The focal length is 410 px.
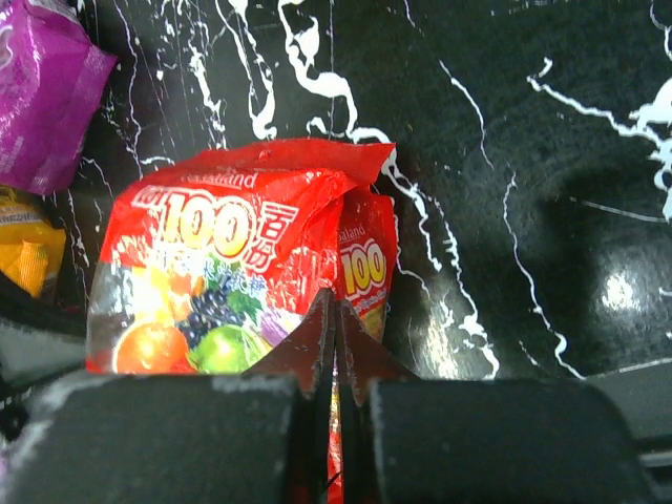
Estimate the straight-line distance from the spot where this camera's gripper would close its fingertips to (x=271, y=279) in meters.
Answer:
0.031

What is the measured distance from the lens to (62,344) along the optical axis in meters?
0.204

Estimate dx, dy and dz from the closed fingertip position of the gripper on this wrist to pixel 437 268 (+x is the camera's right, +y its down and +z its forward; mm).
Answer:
(47, -14, 43)

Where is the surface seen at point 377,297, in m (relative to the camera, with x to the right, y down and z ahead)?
(0.016, 0.018, 0.179)

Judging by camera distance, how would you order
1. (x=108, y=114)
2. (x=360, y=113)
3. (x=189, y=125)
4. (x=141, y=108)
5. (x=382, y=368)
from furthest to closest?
(x=108, y=114) > (x=141, y=108) > (x=189, y=125) > (x=360, y=113) > (x=382, y=368)

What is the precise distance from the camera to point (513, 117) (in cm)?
17.0

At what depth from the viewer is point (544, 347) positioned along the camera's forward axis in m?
0.171

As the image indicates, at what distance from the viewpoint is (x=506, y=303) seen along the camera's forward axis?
0.583 ft

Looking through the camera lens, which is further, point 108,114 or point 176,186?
point 108,114

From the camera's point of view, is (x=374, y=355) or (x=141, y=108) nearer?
(x=374, y=355)

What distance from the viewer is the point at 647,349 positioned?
0.503 feet

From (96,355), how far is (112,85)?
0.215 metres

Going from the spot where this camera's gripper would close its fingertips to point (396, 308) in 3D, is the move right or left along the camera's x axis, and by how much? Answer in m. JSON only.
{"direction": "right", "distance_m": 0.030}

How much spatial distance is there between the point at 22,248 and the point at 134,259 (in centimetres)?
19.2

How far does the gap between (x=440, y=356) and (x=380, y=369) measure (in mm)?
119

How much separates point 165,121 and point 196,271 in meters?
0.154

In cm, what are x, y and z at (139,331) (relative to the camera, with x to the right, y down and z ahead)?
(-9.2, 3.4, 18.8)

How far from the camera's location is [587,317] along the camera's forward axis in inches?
6.39

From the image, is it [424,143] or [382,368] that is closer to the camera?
[382,368]

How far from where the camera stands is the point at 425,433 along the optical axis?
3.8 cm

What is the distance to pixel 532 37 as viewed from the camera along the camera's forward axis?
0.539 feet

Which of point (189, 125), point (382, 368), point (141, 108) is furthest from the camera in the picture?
point (141, 108)

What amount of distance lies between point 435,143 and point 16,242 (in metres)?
0.316

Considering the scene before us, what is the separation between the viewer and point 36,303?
0.224m

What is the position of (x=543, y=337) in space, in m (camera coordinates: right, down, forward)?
(0.085, 0.034, 0.171)

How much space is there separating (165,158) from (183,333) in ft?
0.500

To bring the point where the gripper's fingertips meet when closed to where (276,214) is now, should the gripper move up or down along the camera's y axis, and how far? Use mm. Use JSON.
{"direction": "up", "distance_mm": 36}
